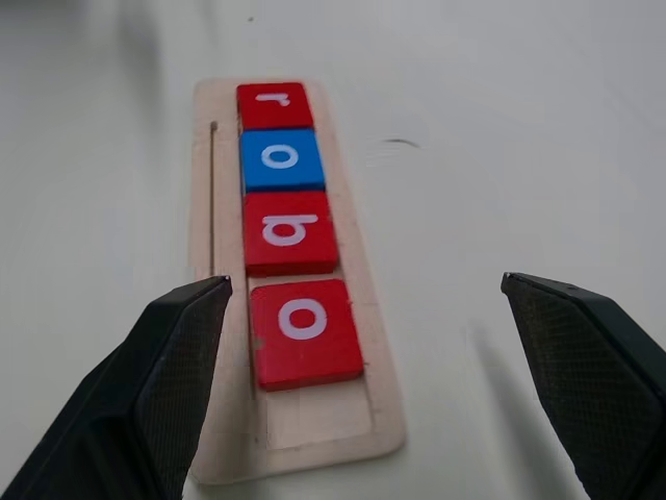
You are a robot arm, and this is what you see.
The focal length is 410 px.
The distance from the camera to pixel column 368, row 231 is 15 centimeters.
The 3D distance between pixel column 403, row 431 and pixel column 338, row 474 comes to 2 centimeters.
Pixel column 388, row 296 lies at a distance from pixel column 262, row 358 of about 5 centimeters.
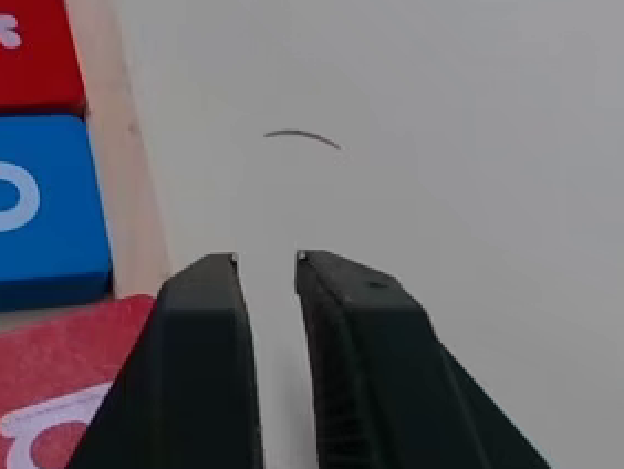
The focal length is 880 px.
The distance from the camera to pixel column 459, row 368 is 9 centimeters.
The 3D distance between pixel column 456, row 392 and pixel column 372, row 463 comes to 1 centimeter.
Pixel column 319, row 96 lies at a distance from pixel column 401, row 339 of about 9 centimeters.
